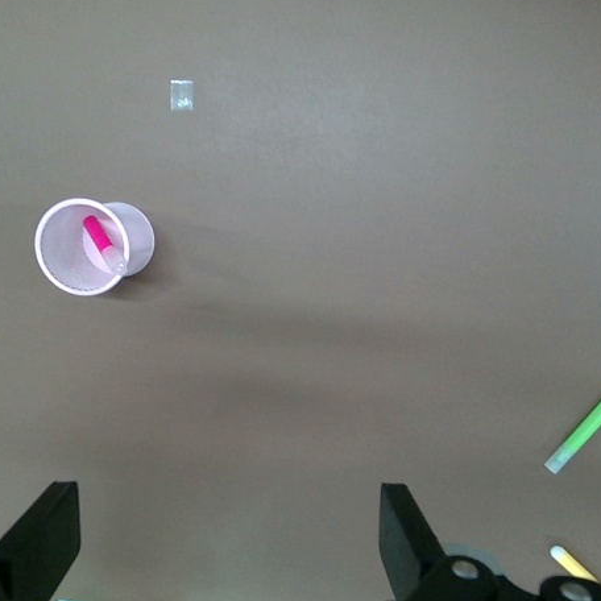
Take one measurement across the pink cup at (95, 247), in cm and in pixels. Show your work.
Physical size: about 11.8 cm
Opposite edges: (34, 247), (153, 247)
Size in pixels = 153 - 34 = 119 px
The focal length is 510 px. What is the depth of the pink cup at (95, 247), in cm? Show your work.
Distance from the camera = focal length * physical size / size in pixels = 510 * 11.8 / 119 = 50.6 cm
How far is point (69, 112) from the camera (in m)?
0.543
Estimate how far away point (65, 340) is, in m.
0.595
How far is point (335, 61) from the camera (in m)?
0.515
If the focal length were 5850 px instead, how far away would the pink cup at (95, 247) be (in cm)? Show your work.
Distance from the camera = focal length * physical size / size in pixels = 5850 * 11.8 / 119 = 580.1 cm
